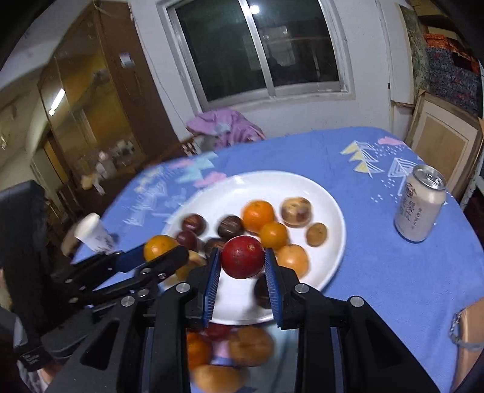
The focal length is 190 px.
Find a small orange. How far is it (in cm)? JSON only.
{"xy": [257, 213], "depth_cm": 24.1}
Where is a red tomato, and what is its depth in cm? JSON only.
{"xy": [242, 254], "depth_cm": 12.0}
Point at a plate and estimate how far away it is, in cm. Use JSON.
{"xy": [236, 307], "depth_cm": 18.5}
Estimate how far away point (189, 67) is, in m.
1.09
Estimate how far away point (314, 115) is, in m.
1.10
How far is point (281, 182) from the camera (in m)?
0.31
